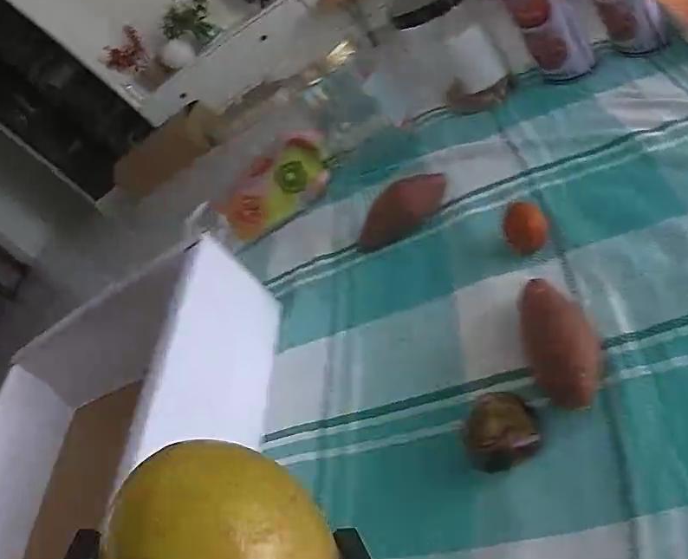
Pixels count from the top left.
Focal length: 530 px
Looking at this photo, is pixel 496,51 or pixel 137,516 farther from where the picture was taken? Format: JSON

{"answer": "pixel 496,51"}

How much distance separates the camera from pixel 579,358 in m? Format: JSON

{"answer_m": 0.237}

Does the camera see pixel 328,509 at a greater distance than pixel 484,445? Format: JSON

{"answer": true}

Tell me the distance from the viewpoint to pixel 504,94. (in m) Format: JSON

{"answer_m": 0.482}

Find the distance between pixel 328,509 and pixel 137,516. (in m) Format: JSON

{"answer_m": 0.226}

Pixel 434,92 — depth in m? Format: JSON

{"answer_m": 0.522}

